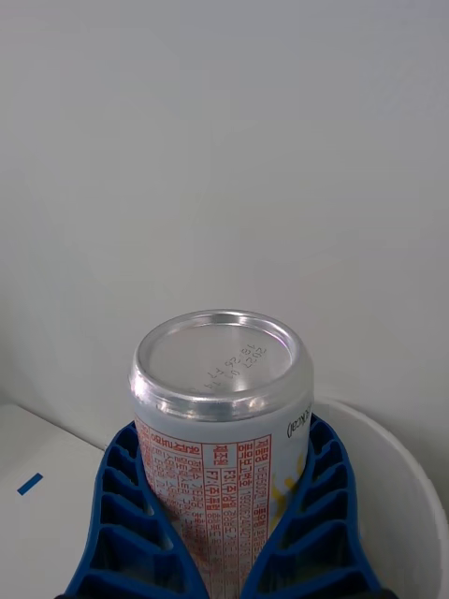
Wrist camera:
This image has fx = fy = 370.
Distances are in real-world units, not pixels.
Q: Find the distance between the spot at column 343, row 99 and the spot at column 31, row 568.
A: around 0.591m
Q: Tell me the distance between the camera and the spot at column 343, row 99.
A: around 0.197m
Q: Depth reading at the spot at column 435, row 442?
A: around 0.247m
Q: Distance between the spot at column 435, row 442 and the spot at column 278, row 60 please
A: around 0.262m
